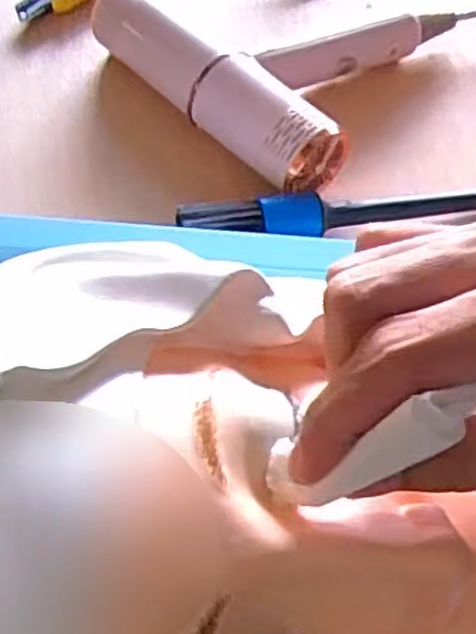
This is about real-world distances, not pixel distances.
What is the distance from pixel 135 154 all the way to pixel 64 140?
0.046 meters

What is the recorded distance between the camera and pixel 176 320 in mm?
246

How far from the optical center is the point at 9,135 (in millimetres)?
490

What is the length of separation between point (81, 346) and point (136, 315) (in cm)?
2.1

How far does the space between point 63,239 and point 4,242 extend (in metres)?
0.030

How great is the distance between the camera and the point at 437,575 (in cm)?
21.8

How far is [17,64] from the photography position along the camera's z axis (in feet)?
1.717

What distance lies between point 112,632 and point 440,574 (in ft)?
0.299

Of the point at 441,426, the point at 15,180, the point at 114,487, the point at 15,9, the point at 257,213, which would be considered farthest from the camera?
the point at 15,9

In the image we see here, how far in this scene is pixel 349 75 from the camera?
1.719ft

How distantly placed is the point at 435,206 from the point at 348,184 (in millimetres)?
53

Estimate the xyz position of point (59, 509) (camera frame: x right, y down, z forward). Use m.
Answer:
(-0.049, 0.053, 0.207)

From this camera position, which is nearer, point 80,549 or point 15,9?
point 80,549

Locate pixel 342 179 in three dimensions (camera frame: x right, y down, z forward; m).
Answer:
(0.063, -0.084, 0.483)

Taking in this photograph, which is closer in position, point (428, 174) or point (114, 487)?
point (114, 487)

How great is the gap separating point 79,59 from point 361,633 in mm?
430

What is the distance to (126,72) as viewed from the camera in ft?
1.710

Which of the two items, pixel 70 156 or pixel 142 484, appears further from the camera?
pixel 70 156

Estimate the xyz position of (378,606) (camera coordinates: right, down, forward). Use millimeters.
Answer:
(39, 81, 219)

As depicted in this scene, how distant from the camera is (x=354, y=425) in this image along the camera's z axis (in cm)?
19.8

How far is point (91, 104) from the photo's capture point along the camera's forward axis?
0.510m

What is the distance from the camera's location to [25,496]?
205 mm

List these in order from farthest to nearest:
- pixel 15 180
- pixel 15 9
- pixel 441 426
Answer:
1. pixel 15 9
2. pixel 15 180
3. pixel 441 426
